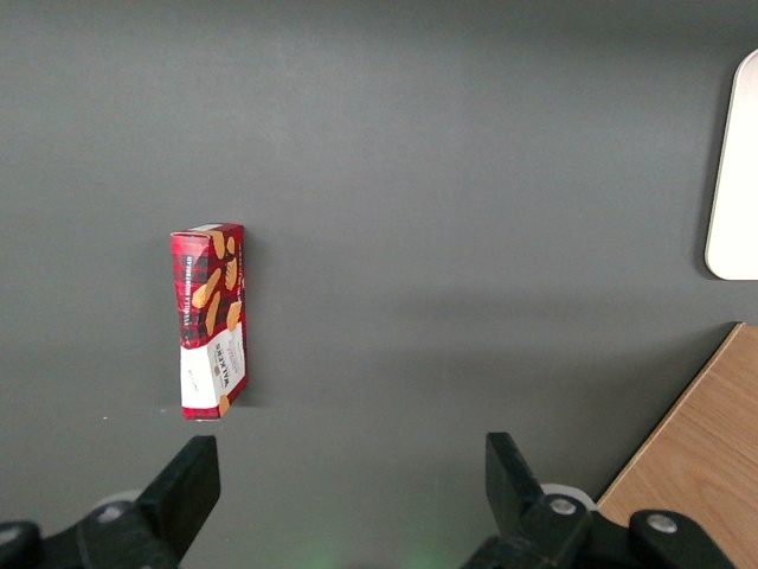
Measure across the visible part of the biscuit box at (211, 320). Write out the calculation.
Actual span ~ 7.6 cm
Edges: (178, 322), (244, 320)
Span in pixels = sqrt((244 - 178)**2 + (322 - 320)**2) = 66 px
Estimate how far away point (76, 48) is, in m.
0.483
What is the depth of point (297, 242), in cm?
53.6
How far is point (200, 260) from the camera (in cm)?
44.4
